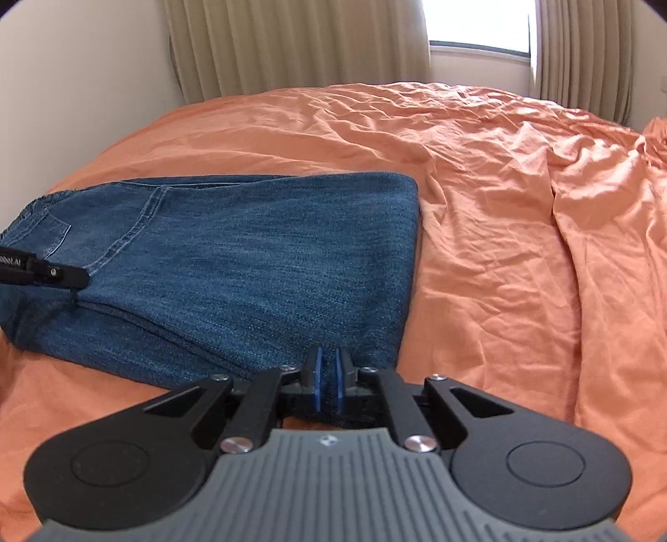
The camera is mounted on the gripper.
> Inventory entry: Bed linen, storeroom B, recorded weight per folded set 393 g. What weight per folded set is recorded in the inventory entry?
The recorded weight per folded set is 393 g.
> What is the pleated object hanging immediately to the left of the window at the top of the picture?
It is a light-coloured curtain.
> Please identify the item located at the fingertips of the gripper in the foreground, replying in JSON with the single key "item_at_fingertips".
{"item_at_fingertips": "blue denim garment"}
> In the actual world, pixel (87,136) is how far from the jeans at (249,259)? [centimetres] Round it. Don't use digits.
one hundred forty-three centimetres
> Estimate depth: pixel (463,339). [centimetres] Round it. Don't use digits.
sixteen centimetres
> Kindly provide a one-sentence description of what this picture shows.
A gripper in the foreground reaches towards a folded pair of blue jeans lying on a wrinkled orange sheet, with a second black device entering from the left and a curtained window in the background.
